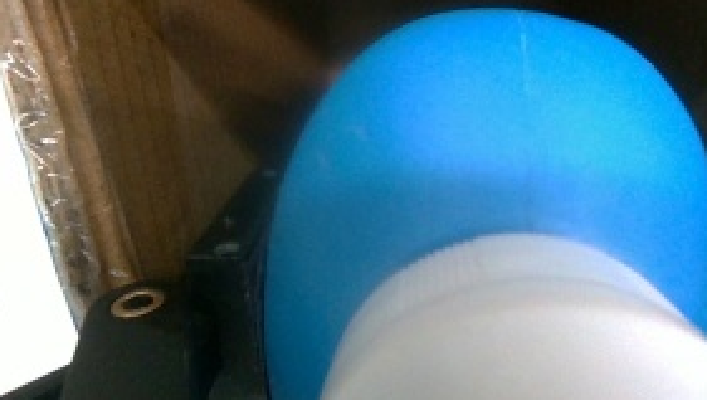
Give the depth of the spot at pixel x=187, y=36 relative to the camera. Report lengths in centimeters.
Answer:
Depth: 8.6 cm.
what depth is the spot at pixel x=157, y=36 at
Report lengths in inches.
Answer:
3.0 in or so.
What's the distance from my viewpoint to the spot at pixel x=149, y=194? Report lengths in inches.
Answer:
I'd say 2.9 in.
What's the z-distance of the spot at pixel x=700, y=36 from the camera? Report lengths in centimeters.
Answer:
Close to 8.8 cm.
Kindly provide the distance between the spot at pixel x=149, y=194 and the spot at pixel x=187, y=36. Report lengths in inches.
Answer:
Just about 1.1 in.
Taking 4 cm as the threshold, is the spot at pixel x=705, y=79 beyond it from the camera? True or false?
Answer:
True
